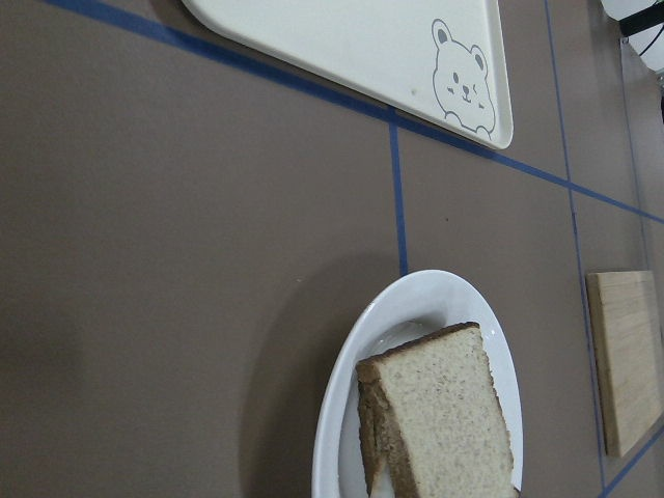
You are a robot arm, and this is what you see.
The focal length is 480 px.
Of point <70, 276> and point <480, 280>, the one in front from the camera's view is point <70, 276>.
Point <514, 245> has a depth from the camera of 500 millimeters.
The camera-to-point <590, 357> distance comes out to 623 millimeters.
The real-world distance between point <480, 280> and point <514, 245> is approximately 87 millimeters.
